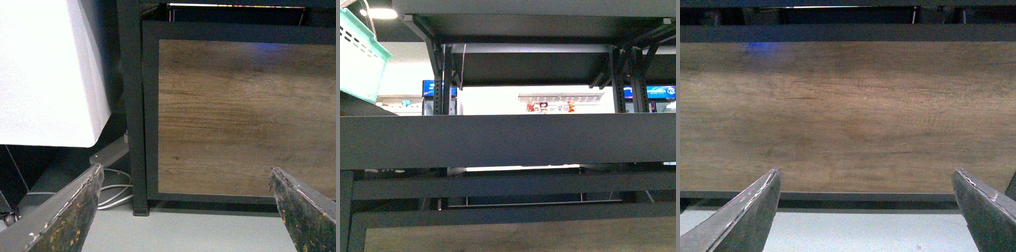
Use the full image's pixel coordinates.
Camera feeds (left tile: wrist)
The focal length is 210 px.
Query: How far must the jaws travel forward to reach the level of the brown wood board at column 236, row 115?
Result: 0.313 metres or so.
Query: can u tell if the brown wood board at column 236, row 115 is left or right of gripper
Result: Right.
